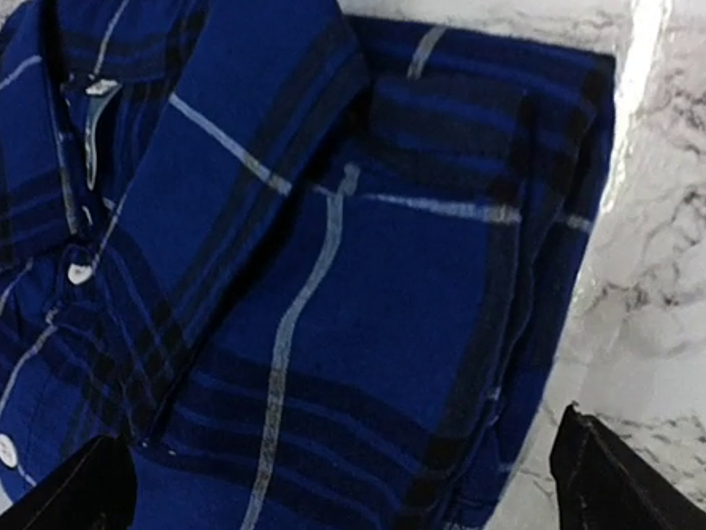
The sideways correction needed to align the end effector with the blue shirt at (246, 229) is 2cm left.
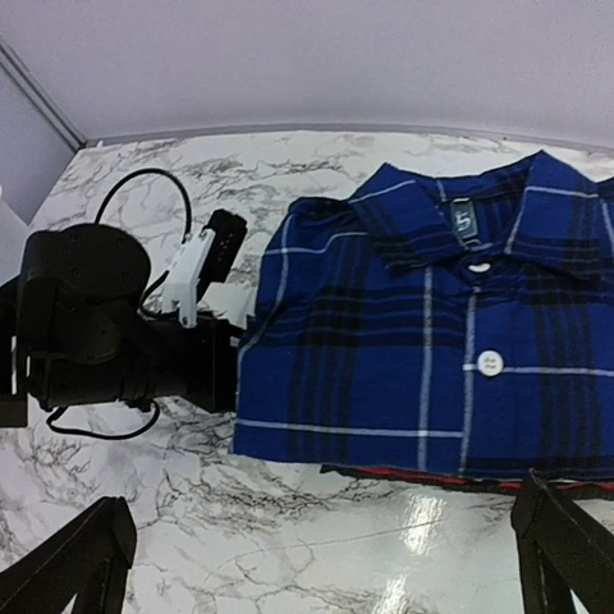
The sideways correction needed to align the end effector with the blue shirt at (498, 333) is 10cm right.
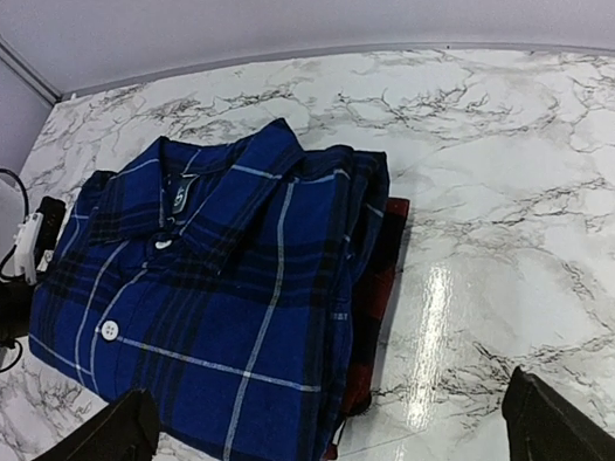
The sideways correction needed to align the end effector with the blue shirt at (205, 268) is 7cm left.
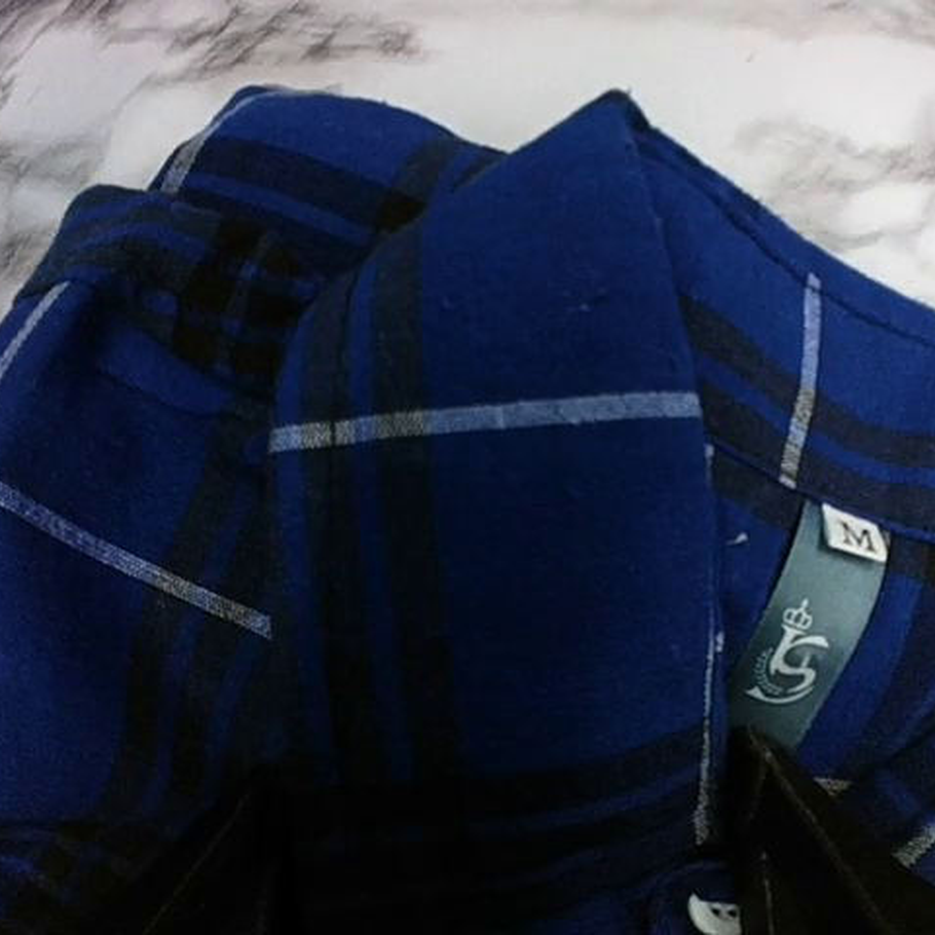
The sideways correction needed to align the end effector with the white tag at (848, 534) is 5cm right.
